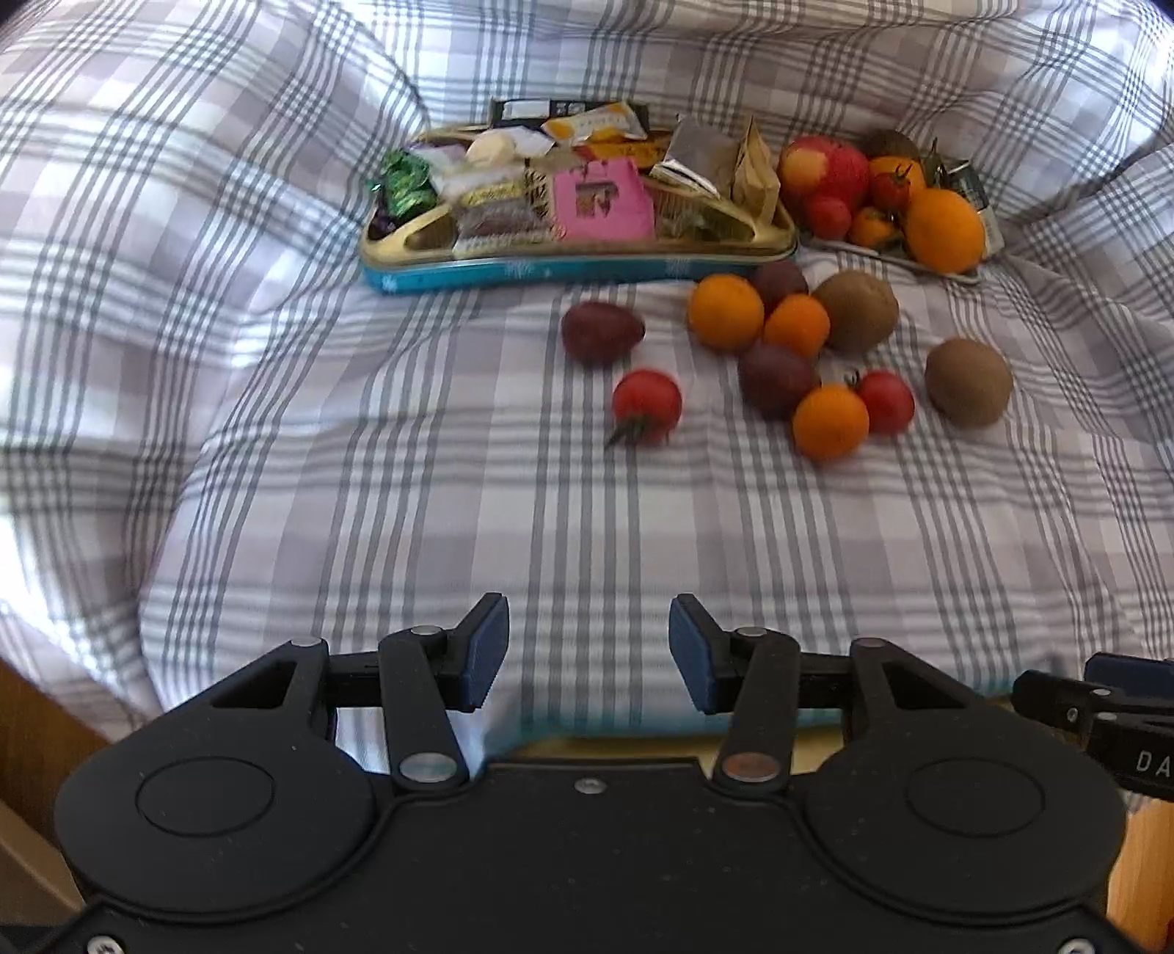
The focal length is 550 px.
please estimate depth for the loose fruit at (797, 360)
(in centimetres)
Roughly 26.3 centimetres.
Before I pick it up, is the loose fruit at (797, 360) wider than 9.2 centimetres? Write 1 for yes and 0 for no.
0
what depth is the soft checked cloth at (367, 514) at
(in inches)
That's 9.6 inches.
